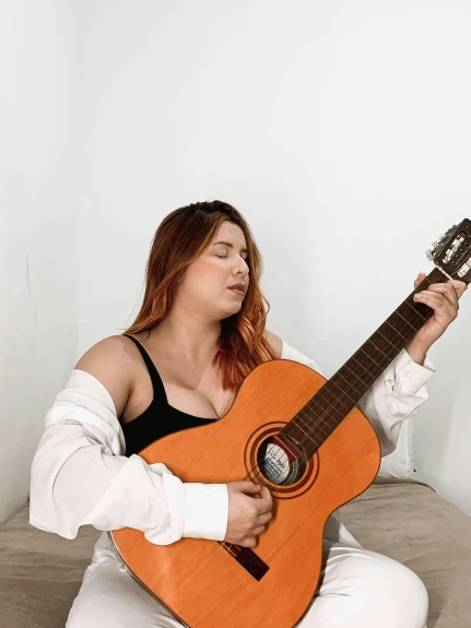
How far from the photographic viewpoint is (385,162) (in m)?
2.99

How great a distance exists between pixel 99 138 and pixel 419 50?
1311mm

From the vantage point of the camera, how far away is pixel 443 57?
2.97 m

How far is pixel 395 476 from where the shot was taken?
2737 mm

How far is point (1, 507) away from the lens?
7.22 feet

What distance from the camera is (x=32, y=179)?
2417mm

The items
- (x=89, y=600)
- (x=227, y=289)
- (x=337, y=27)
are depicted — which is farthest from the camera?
(x=337, y=27)

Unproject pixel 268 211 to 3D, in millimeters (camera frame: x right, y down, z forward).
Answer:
(130, -407, 3000)

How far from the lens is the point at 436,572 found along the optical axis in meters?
1.75

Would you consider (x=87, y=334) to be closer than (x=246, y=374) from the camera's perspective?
No

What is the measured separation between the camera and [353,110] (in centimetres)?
299

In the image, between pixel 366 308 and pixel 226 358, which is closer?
pixel 226 358

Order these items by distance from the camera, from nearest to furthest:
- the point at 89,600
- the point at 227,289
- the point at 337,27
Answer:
the point at 89,600 → the point at 227,289 → the point at 337,27

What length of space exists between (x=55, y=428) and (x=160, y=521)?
0.85 feet

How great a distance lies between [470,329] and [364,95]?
1.01 meters

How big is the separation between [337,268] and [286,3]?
1067mm

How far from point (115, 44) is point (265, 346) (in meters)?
1.83

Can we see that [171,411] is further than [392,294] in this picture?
No

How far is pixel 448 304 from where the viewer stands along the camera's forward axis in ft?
5.02

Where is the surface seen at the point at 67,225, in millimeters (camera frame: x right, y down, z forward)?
(-635, -334, 2856)

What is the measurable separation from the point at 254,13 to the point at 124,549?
235 cm

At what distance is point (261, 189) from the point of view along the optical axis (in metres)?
3.00

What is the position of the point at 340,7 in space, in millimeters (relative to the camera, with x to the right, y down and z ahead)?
(415, -1215, 2996)
